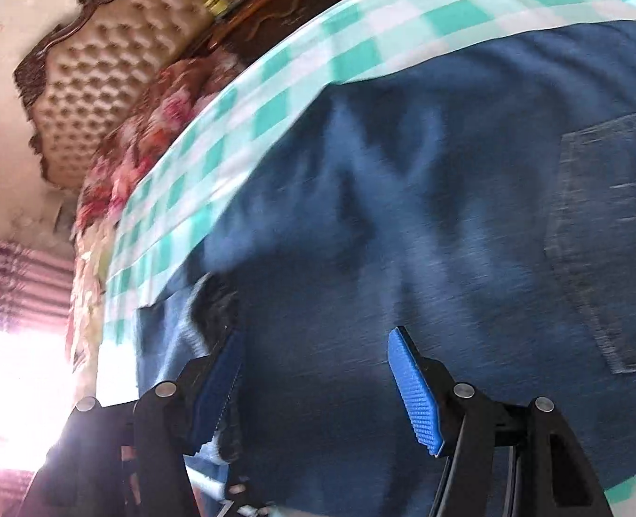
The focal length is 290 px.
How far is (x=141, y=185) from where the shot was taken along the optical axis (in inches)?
25.05

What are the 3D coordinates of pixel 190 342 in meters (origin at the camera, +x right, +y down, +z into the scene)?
(-0.098, 0.064, 0.201)

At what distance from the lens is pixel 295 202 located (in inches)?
7.80

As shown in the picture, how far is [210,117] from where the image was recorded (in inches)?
16.67

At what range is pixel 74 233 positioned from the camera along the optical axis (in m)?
2.111

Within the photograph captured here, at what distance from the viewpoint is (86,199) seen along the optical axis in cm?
119.7

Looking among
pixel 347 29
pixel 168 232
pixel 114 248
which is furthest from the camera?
pixel 114 248

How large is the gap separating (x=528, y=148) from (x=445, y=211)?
2.22 inches

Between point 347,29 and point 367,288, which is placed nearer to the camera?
point 367,288

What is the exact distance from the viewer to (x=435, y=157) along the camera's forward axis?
5.29 inches

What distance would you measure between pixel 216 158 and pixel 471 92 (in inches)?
12.45

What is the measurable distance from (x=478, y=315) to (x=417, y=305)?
31 millimetres

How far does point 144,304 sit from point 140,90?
1.468 metres

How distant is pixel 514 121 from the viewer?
0.369ft

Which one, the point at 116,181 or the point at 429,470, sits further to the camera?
the point at 116,181

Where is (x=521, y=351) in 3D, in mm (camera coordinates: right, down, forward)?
(90, 41, 101)

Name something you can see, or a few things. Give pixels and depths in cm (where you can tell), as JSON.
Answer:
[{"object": "back pocket", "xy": [619, 255]}, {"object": "jeans", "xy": [408, 213], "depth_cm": 14.4}]

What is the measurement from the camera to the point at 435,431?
0.062 m
